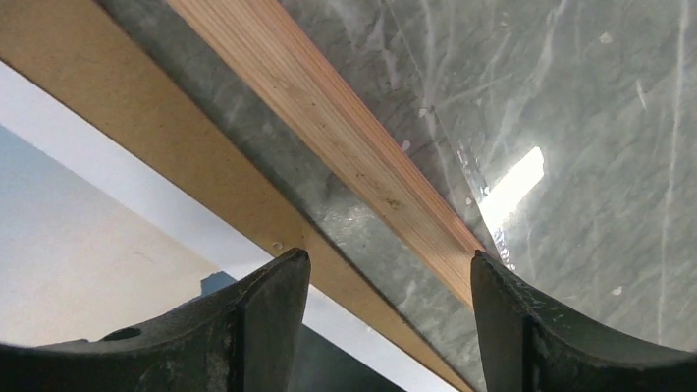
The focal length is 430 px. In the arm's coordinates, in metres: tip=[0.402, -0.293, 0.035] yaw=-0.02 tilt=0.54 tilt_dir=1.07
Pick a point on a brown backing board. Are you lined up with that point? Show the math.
Brown backing board: pixel (58, 39)
Going straight down, the gripper lands at: (376, 231)
Error right in the picture ≈ -0.086 m
Error up in the picture ≈ 0.071 m
Picture right, in the arm's axes = (cos(yaw), sin(yaw)) = (cos(-0.02), sin(-0.02)) = (1.000, -0.020)
Picture up, in the arm's axes = (-sin(yaw), cos(yaw)) = (0.020, 1.000)
Move = error right × picture right + error up × picture up = -0.086 × (1.000, -0.020) + 0.071 × (0.020, 1.000) = (-0.085, 0.073) m
New position = tip + move = (0.402, -0.293) + (-0.085, 0.073) = (0.317, -0.220) m
Length of the move = √((-0.085)² + 0.073²) = 0.112 m
Lined up (within 0.02 m)? 0.112 ≥ 0.02, so no
